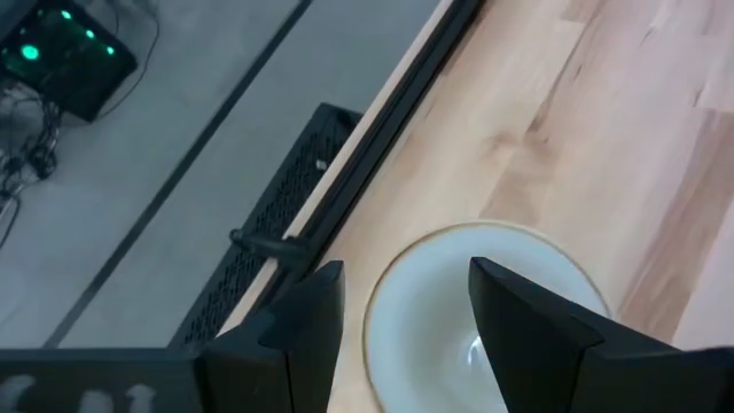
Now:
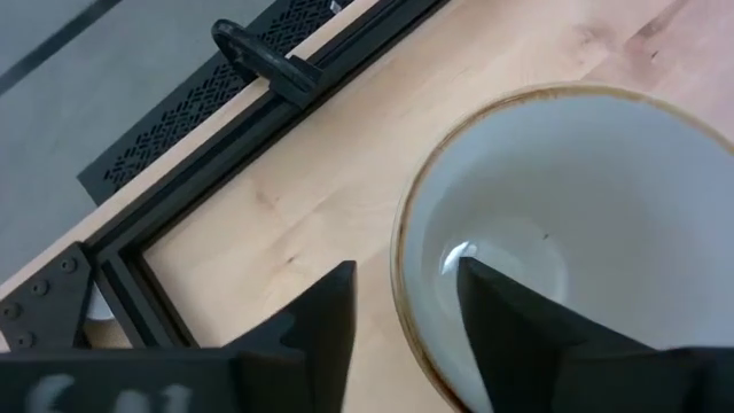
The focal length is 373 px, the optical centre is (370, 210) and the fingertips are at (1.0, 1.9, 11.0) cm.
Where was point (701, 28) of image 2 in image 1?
[571, 110]
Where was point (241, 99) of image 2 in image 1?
[262, 276]
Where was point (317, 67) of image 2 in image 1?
[306, 238]
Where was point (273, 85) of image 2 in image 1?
[280, 261]
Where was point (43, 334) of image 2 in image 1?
out of view
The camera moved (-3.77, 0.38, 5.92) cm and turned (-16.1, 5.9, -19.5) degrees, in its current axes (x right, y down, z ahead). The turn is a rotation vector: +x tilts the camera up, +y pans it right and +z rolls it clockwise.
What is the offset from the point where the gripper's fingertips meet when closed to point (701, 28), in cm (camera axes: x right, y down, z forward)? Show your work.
In image 1: (571, 110)
Lens distortion: small
Corrected for the turn = (571, 110) rotated by (16.1, -5.9, 19.5) degrees = (580, 70)
Parallax in x = 580 - 701 = -121 px
Pixels from centre = 580 - 370 = 210 px
Depth = (focal length × move right - pixels from centre × move ahead) / parallax = (373 × (-3.77) - 210 × 5.92) / (-121) = (-1406.21 - 1243.2) / (-121) = -2649.41 / (-121) = 21.9 cm
Right of the camera ≈ 19.7 cm
Down from the camera ≈ -10.9 cm
From the fingertips = (right, down, depth) - fingertips = (19.7, -10.9, 21.9) - (1.0, 1.9, 11.0) = (18.7, -12.8, 10.9) cm
Between the fingers? no
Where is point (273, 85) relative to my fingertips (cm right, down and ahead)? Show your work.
In image 1: (280, 261)
Lens distortion: small
Corrected for the turn = (280, 261) rotated by (16.1, -5.9, 19.5) degrees = (243, 116)
Parallax in y = 116 - 85 = 31 px
Pixels from centre = 116 - 210 = -94 px
Depth = (focal length × move down - pixels from centre × move ahead) / parallax = (373 × 0.38 - (-94) × 5.92) / 31 = (141.74 - (-556.48)) / 31 = 698.22 / 31 = 22.5 cm
Right of the camera = (x - centre x) × depth / focal length = (273 - 370) × 22.5 / 373 = -5.9 cm
Down from the camera = (y - centre y) × depth / focal length = (85 - 210) × 22.5 / 373 = -7.5 cm
From the fingertips = (right, down, depth) - fingertips = (-5.9, -7.5, 22.5) - (1.0, 1.9, 11.0) = (-6.9, -9.4, 11.5) cm
Between the fingers? no
